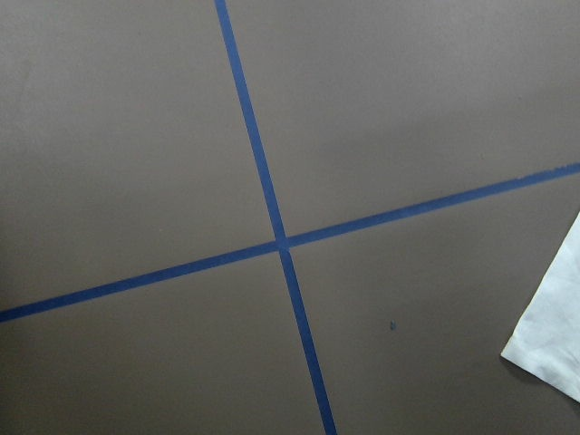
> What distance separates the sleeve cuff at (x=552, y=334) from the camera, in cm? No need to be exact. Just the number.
39
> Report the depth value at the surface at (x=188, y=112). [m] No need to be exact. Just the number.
0.39
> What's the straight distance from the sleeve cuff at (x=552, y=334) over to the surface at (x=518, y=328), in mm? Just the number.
32
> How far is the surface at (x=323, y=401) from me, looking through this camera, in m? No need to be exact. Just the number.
0.38
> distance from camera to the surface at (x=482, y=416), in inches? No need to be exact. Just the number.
15
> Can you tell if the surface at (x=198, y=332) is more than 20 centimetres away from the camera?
Yes.
